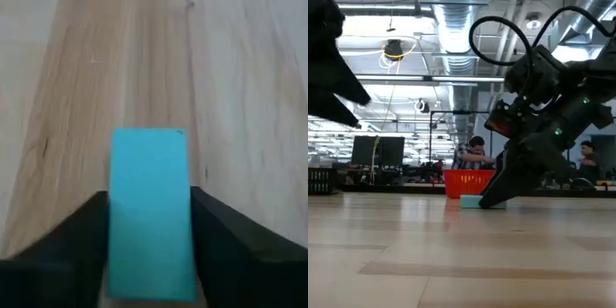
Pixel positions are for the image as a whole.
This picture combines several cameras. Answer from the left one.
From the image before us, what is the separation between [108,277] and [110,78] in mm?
79

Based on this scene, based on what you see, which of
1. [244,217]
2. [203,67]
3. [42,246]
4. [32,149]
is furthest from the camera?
[203,67]

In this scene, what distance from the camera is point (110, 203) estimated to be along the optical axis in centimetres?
9.0

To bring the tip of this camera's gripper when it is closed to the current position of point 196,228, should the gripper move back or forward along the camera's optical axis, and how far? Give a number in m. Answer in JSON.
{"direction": "back", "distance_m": 0.022}

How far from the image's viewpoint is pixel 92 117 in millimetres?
111

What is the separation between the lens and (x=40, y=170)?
3.98 inches

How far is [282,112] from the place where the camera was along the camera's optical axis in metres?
0.12

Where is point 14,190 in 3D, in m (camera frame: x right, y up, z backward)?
(-0.052, -0.013, -0.097)

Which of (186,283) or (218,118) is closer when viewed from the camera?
(186,283)

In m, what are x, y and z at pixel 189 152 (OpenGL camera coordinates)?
(0.013, 0.001, -0.111)

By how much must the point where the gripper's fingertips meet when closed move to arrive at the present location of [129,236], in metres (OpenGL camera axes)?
(-0.004, -0.006, 0.023)

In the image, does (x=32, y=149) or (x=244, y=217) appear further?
(x=32, y=149)

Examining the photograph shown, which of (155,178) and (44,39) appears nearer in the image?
(155,178)

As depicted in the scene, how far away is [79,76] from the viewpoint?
0.386 ft

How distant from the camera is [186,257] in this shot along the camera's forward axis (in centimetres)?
8.6

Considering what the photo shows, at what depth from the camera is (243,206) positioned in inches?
4.13

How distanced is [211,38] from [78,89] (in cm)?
6.6

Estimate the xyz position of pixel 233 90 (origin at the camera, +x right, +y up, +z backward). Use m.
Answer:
(0.033, 0.027, -0.123)

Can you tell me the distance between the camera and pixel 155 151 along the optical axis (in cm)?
9.8

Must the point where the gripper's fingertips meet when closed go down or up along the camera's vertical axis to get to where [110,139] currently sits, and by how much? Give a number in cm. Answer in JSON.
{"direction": "up", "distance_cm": 2.5}

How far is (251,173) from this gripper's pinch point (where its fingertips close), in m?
0.04

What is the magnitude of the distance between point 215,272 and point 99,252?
0.03 m

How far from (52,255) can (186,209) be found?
47 millimetres

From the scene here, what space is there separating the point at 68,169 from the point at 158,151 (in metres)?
0.03

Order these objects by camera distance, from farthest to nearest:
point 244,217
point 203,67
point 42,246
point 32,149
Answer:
1. point 203,67
2. point 32,149
3. point 244,217
4. point 42,246

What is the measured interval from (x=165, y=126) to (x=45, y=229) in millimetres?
60

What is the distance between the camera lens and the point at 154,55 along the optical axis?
0.13 metres
